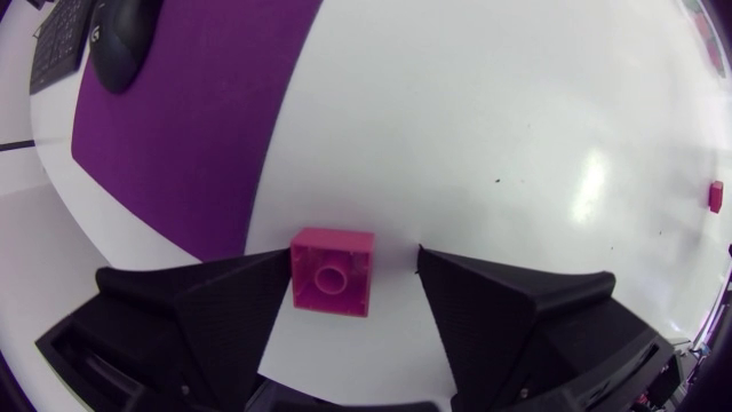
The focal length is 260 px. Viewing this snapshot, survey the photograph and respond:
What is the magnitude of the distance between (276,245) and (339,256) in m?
0.04

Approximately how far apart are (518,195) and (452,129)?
0.04m

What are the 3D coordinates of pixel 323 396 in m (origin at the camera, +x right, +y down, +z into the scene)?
(-0.023, 0.149, 0.139)

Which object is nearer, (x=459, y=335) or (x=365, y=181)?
(x=459, y=335)

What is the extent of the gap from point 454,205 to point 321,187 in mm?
60

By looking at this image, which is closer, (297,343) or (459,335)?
(459,335)

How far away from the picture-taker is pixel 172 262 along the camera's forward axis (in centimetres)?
13.8

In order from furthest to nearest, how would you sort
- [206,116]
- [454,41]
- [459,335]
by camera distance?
[206,116] > [454,41] > [459,335]

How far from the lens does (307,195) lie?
11.8 cm

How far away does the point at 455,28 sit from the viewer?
9.7 cm

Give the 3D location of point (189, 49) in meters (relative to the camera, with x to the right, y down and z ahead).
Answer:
(-0.098, -0.081, 0.115)

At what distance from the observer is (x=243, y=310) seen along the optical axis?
0.06m

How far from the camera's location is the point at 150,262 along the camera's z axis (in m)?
0.14

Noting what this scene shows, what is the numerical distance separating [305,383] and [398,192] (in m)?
0.15

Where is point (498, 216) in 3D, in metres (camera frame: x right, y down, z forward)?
(0.066, 0.014, 0.107)

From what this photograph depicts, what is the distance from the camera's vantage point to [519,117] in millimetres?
99

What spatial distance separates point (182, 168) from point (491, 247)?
170 mm

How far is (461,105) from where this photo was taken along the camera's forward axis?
0.337ft

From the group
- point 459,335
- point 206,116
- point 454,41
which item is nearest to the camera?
point 459,335

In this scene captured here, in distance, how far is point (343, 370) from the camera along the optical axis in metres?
0.13

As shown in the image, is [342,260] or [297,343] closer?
[342,260]

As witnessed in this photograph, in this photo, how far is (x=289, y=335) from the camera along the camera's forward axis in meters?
0.13
